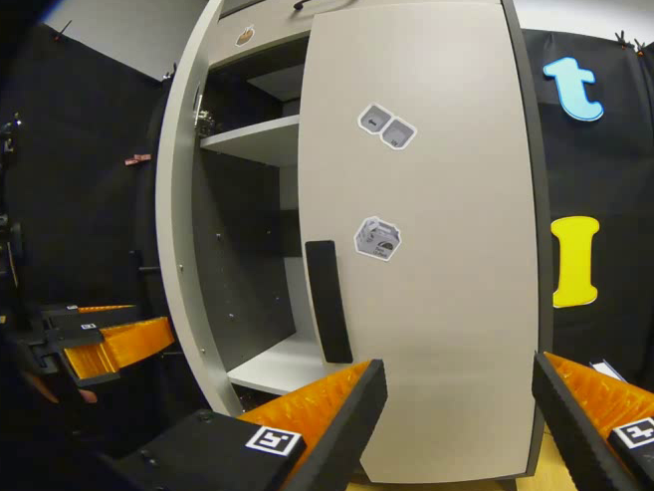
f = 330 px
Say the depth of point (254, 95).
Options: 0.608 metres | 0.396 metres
0.608 metres
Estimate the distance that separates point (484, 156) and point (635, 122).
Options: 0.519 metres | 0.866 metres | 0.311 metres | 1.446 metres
0.866 metres
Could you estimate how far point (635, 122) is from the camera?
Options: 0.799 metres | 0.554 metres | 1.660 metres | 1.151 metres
0.554 metres
